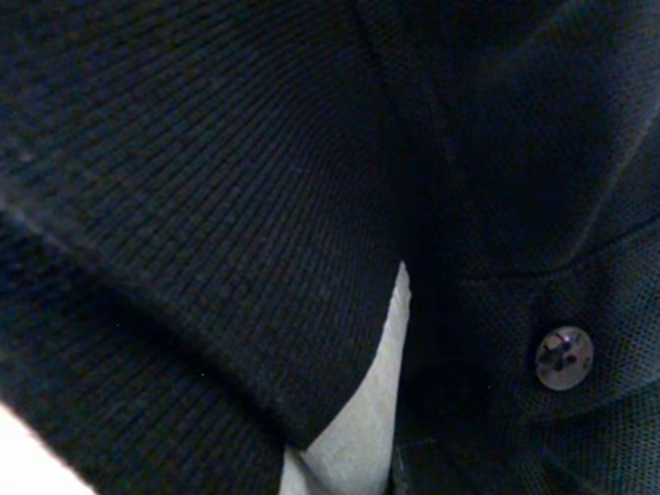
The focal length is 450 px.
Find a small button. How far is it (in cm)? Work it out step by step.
Pixel: (564, 359)
Edges: (565, 326), (565, 389)
Size in the image = 389 − 326 = 63 px
Actual size ≈ 1.3 cm
Depth = focal length × actual size / size in the image = 450 × 1.3 / 63 = 9.3 cm
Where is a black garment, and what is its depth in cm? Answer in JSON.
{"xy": [187, 162], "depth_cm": 5.8}
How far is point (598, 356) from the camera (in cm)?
9.1
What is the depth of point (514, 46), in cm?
7.8
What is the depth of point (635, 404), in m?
0.091
